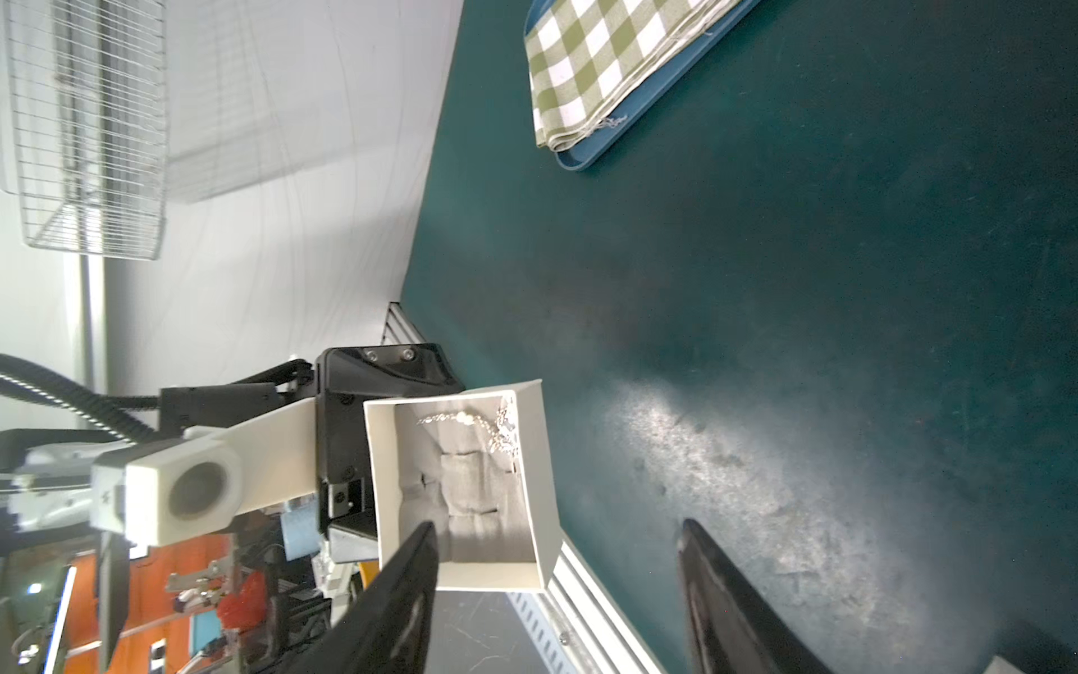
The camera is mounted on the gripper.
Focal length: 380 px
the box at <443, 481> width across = 7.9 cm
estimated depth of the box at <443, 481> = 17.3 cm
